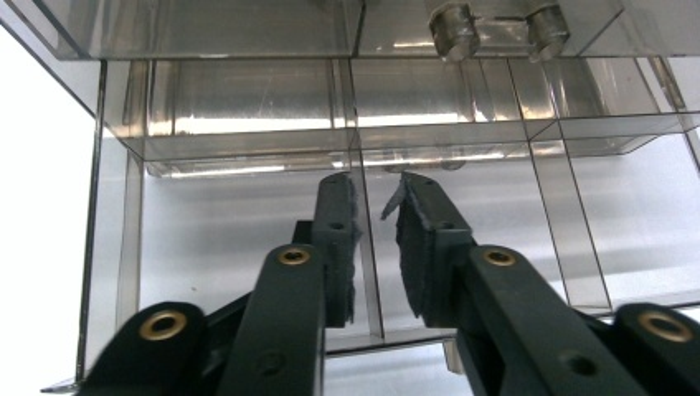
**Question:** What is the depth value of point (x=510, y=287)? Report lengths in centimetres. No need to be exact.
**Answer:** 6

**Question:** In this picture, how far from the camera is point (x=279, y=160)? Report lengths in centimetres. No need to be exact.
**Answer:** 16

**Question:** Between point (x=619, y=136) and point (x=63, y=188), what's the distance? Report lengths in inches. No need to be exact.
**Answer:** 10

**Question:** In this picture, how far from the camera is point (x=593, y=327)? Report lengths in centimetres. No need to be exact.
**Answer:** 6

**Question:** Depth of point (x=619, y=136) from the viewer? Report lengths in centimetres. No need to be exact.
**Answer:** 17

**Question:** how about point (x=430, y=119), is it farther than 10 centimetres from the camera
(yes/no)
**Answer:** yes

